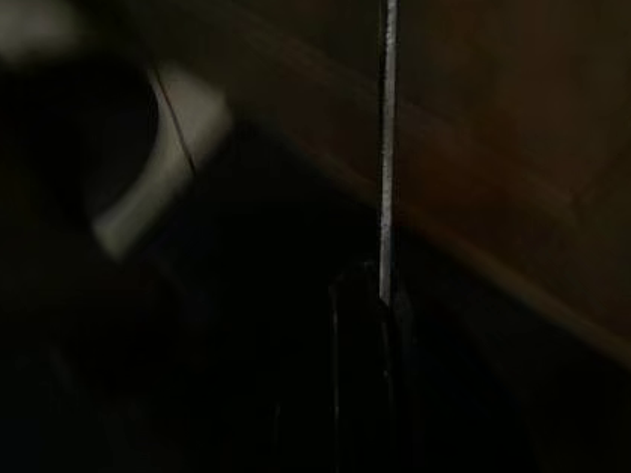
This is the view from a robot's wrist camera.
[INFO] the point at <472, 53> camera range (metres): 0.362
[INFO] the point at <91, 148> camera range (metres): 0.852
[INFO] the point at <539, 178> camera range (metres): 0.436
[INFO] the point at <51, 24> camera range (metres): 0.871
